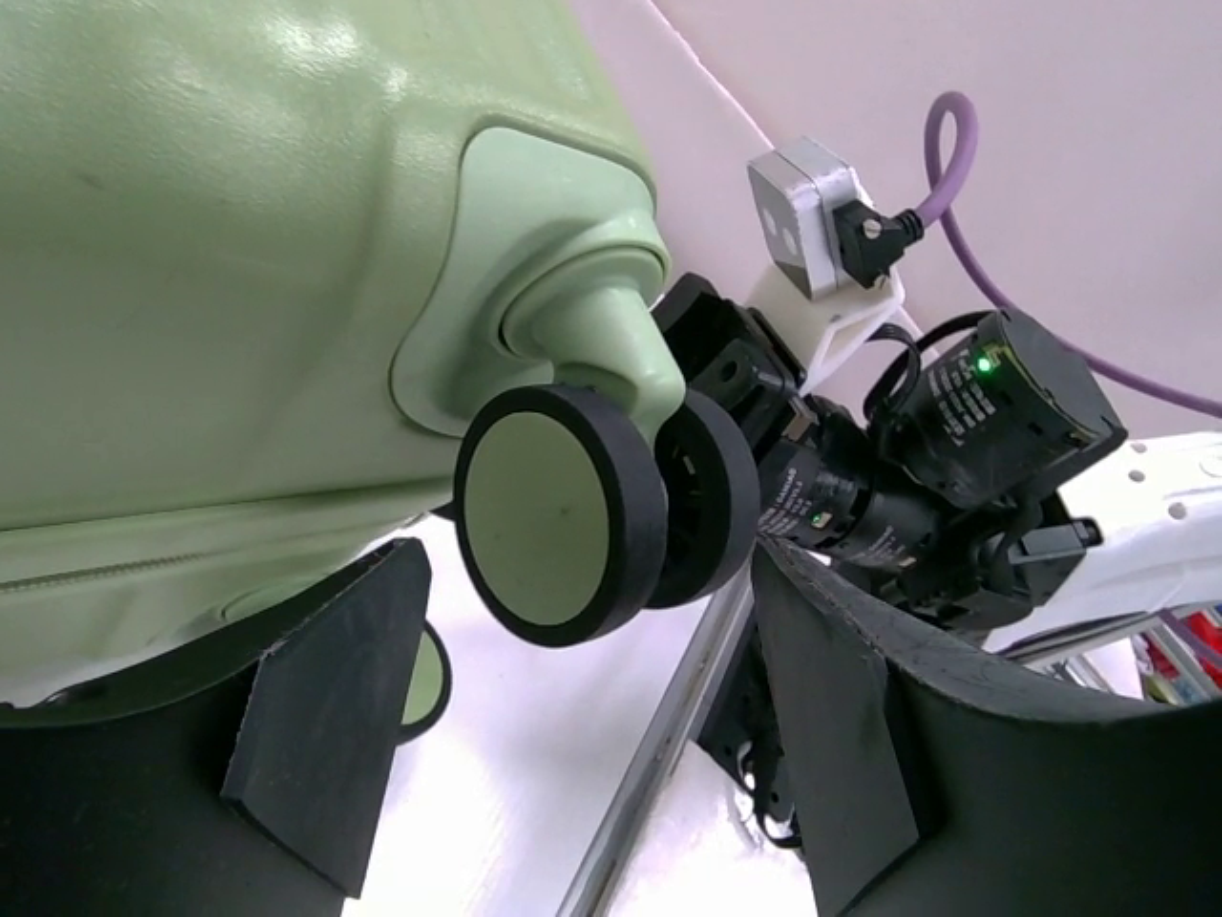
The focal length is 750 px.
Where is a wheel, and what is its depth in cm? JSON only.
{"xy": [564, 507], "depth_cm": 14.8}
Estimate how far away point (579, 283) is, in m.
0.15
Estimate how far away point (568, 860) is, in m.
0.33
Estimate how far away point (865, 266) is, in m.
0.24
